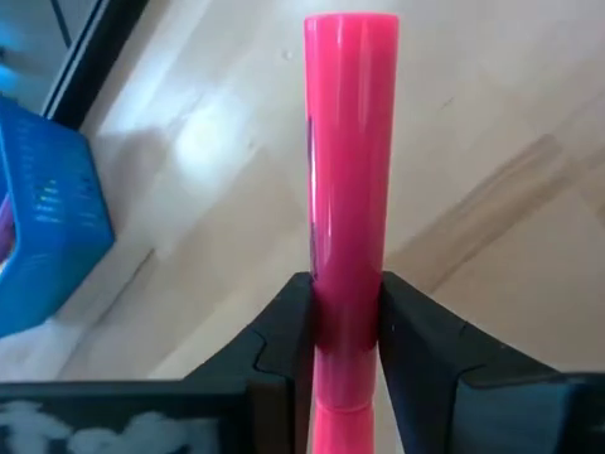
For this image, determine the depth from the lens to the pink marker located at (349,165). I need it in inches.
approx. 3.2 inches

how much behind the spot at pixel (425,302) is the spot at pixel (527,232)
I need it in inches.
approx. 1.6 inches

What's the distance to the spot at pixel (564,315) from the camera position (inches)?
approx. 4.7 inches

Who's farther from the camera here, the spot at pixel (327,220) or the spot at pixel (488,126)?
the spot at pixel (488,126)

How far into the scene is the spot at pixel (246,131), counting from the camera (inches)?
approx. 8.3 inches

